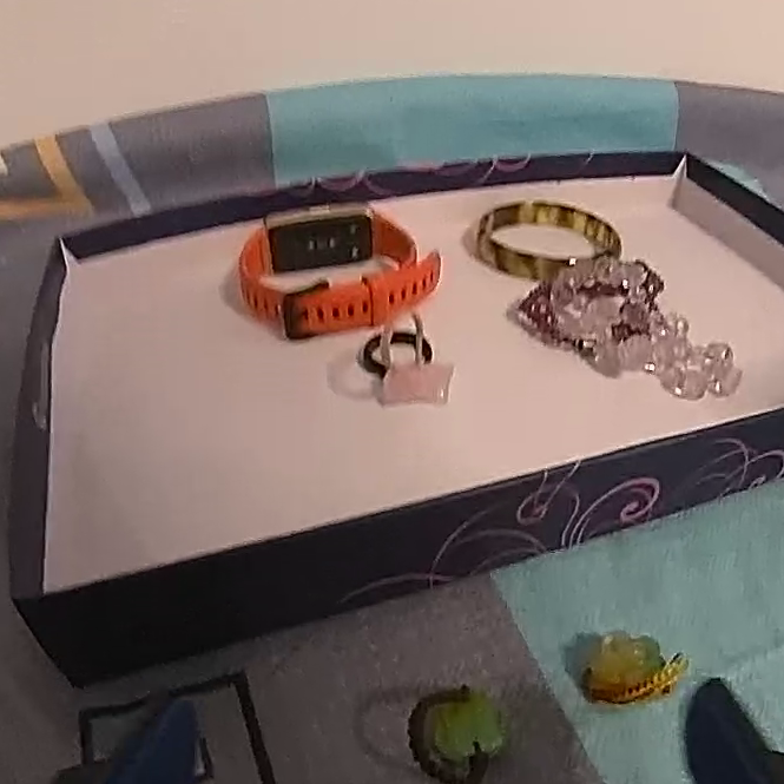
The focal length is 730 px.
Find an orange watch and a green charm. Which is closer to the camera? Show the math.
Orange watch: at (324, 236), depth ≈ 26.6 cm
Green charm: at (455, 730), depth ≈ 13.8 cm
Depths: 13.8 < 26.6
Closer: green charm
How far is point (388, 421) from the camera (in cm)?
21.2
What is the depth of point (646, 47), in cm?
38.1
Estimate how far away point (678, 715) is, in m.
0.149
